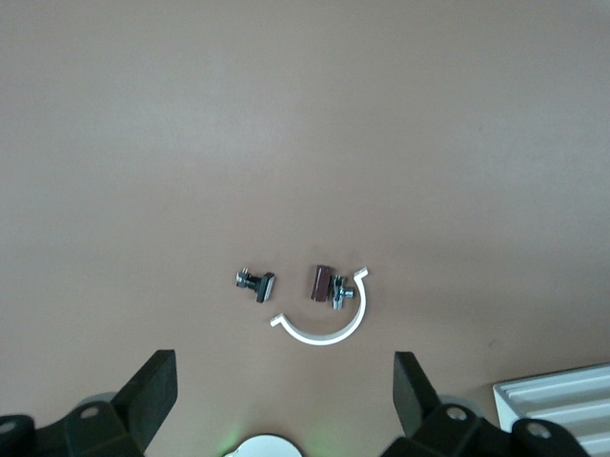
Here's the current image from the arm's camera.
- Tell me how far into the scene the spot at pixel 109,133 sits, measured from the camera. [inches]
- Around 25.5 inches.
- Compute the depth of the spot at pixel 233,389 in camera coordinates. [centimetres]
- Depth: 71.0 centimetres.
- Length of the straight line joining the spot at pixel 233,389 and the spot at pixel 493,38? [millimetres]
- Roughly 769 millimetres in a straight line.
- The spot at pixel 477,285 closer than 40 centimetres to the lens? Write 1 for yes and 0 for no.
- 0
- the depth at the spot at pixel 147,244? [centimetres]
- The spot at pixel 147,244 sits about 67.6 centimetres away.
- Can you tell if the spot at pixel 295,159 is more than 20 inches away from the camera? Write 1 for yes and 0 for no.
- 1
